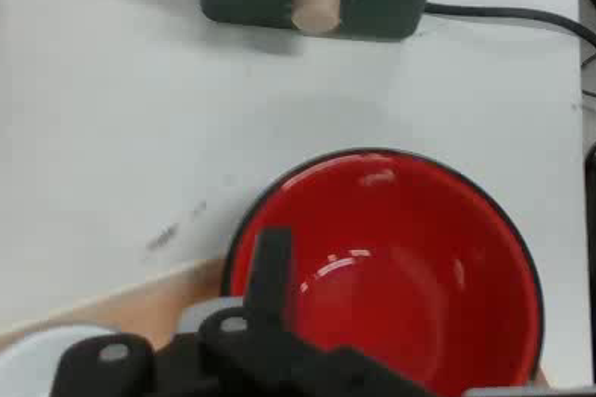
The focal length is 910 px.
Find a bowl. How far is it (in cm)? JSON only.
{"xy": [416, 275], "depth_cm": 50.3}
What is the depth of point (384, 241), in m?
0.504
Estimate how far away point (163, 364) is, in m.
0.135
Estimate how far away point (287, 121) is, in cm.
54.2
